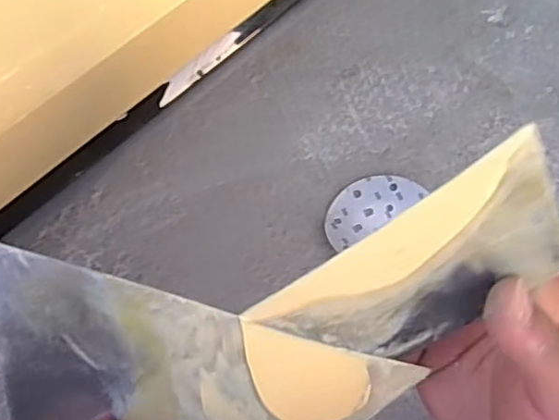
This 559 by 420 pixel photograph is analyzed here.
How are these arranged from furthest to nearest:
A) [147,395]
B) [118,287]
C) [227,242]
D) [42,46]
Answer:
[227,242] > [42,46] > [147,395] > [118,287]

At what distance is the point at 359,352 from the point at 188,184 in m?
0.56

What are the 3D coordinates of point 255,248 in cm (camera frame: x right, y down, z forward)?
(-2.9, 4.7, 74.7)

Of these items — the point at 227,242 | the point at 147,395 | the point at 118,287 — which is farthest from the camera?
the point at 227,242

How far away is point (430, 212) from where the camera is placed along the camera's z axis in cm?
19.1

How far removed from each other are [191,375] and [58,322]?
5.5cm

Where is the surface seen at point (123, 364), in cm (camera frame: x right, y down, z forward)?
(-6.0, 6.0, 24.1)

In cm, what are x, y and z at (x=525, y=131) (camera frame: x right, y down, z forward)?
(7.2, -2.3, 17.2)

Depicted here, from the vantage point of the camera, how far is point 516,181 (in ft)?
0.60

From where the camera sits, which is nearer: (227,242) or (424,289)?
(424,289)

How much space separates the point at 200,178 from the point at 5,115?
1.517 feet

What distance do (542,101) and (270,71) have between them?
361 mm

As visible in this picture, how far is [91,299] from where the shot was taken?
0.736 ft

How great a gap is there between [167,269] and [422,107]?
1.262 feet

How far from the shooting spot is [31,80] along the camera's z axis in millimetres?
326

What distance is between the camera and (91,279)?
0.724ft

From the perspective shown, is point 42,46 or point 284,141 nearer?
point 42,46

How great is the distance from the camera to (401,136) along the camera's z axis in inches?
30.31

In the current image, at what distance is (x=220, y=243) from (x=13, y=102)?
448mm

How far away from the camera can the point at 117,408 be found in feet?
0.82

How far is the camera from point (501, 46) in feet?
2.62

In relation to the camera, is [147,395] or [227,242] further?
[227,242]

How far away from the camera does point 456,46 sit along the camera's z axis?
80.1 cm
